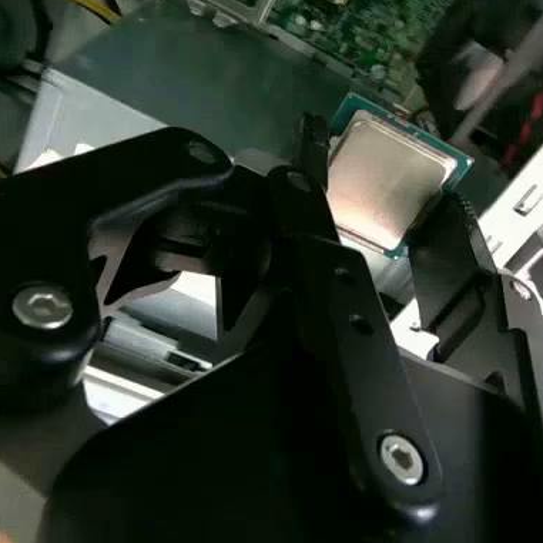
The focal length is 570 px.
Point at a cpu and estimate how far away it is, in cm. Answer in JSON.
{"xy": [384, 185], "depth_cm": 15.1}
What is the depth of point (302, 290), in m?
0.08
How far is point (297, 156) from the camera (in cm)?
13.2
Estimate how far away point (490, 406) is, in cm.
8.7
